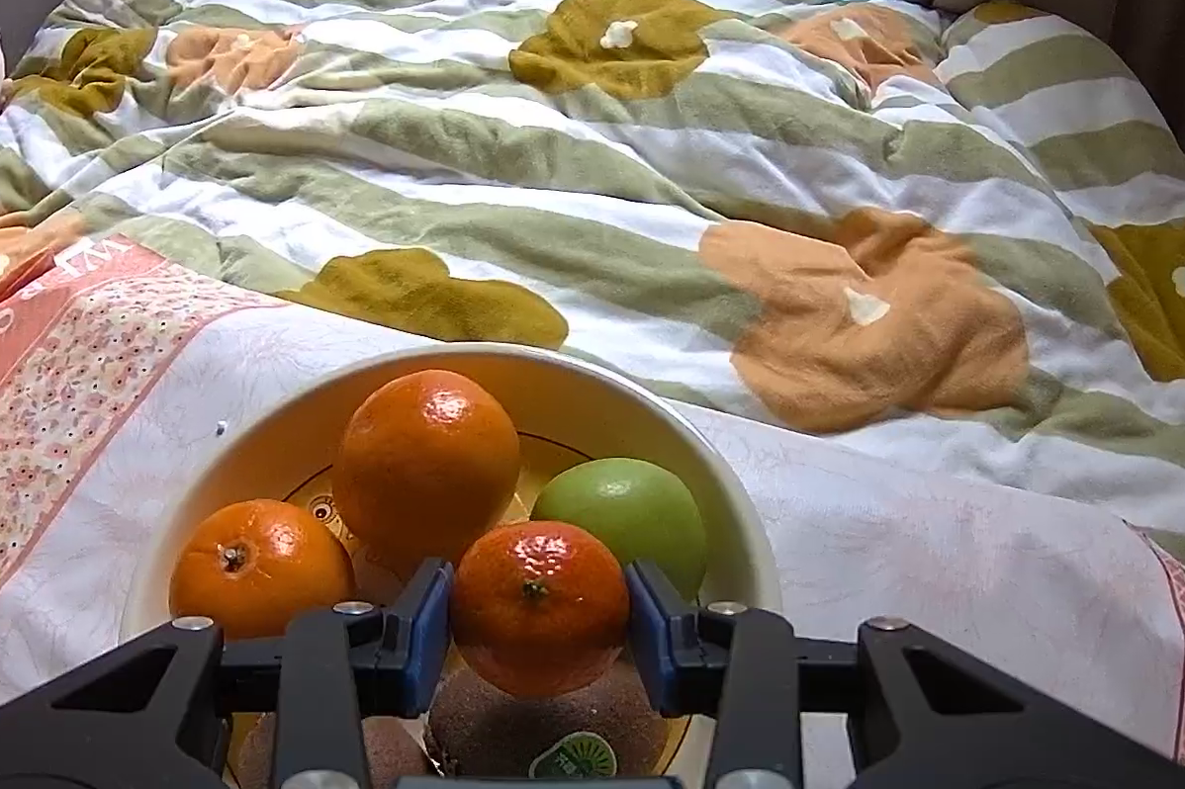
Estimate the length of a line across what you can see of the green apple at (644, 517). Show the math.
Physical span ≈ 4.5 cm
Endpoints: (560, 474), (708, 550)
Span in pixels = √((708 - 560)² + (550 - 474)²) = 166 px
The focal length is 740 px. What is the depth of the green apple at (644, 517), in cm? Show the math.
Distance from the camera = focal length × physical span / span in pixels = 740 × 4.5 / 166 = 20.1 cm
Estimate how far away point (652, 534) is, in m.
0.188
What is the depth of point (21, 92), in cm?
87.5
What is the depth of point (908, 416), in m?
0.485
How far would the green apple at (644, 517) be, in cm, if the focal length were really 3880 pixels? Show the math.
Distance from the camera = focal length × physical span / span in pixels = 3880 × 4.5 / 166 = 105.2 cm
